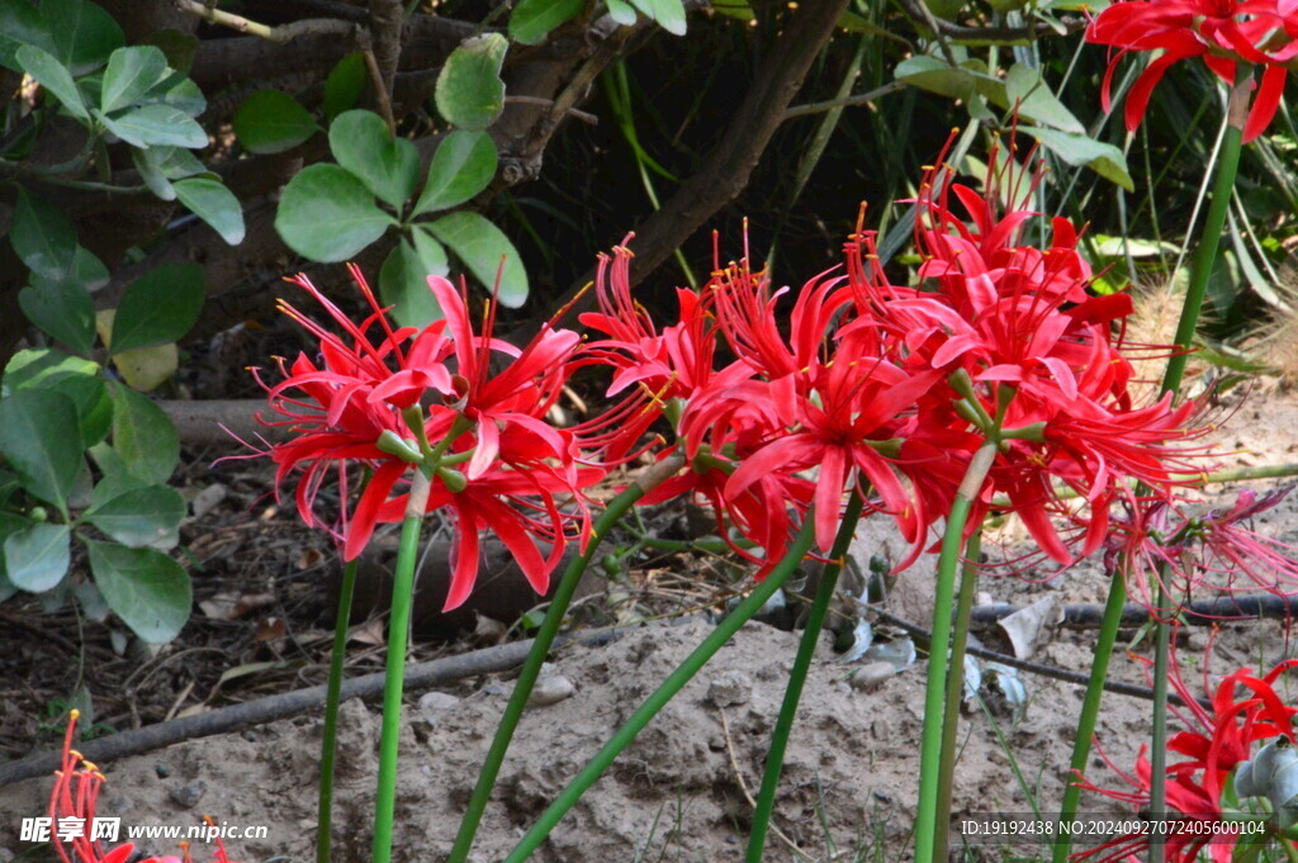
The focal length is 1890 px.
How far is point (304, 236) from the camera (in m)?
0.982
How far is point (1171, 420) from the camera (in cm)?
83.0
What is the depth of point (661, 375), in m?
0.892
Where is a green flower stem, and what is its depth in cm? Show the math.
Pixel: (1209, 232)
Edge pixels: (1171, 390), (1249, 66)
Span in pixels = √((1249 - 1171)² + (390 - 66)²) = 333 px
Physical span ≈ 15.2 cm
Distance from the camera = focal length × physical span / span in pixels = 1890 × 15.2 / 333 = 86.3 cm
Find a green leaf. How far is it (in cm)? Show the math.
Pixel: (328, 214)
Edge pixels: (279, 204), (393, 223)
Span in pixels = √((393 - 279)² + (223 - 204)²) = 116 px
Physical span ≈ 6.1 cm
Distance from the camera = focal length × physical span / span in pixels = 1890 × 6.1 / 116 = 99.4 cm
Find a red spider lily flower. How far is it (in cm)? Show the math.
Pixel: (449, 423)
Edge pixels: (293, 364), (584, 503)
Span in pixels = √((584 - 293)² + (503 - 364)²) = 322 px
Physical span ≈ 14.8 cm
Distance from the camera = focal length × physical span / span in pixels = 1890 × 14.8 / 322 = 86.9 cm
